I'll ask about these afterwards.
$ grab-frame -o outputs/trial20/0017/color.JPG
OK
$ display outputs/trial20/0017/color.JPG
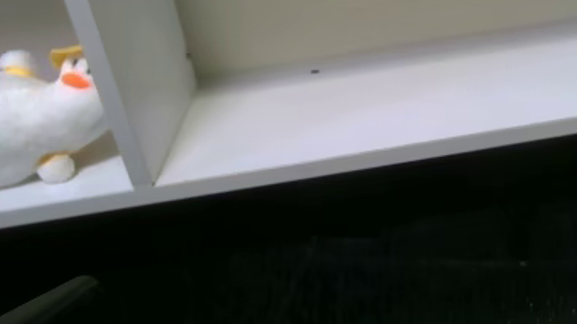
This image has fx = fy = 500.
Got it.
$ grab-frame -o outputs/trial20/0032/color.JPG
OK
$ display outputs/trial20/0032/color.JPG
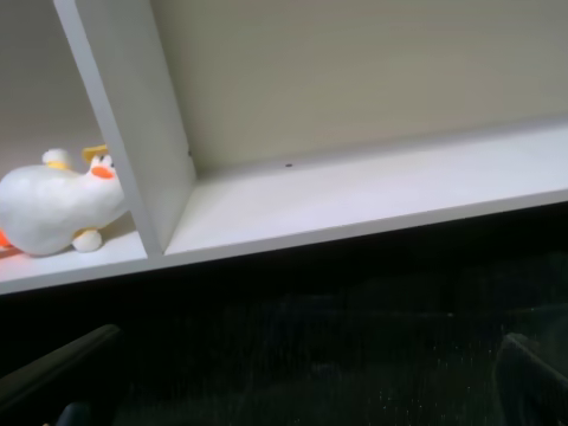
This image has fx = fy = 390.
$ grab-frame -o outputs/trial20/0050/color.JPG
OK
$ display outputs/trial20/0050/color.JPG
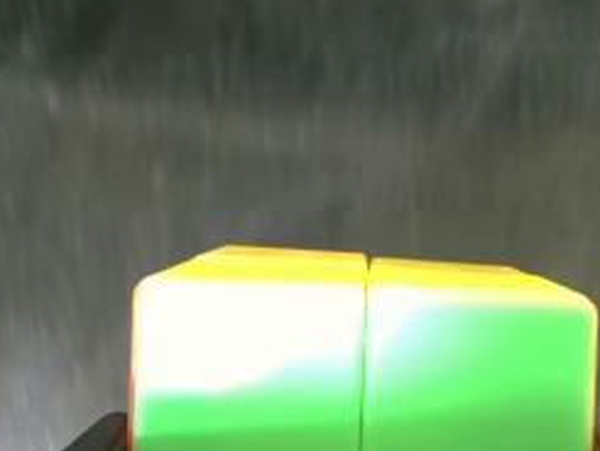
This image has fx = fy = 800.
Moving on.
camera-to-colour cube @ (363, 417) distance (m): 0.085
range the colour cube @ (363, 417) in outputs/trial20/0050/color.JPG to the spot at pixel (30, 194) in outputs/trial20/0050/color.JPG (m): 0.168
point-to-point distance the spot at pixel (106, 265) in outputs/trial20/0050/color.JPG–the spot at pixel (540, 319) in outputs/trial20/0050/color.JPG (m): 0.164
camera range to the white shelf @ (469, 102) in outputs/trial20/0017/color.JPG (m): 0.332
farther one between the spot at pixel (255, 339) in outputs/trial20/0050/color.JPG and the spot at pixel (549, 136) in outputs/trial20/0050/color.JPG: spot at pixel (549, 136) in outputs/trial20/0050/color.JPG
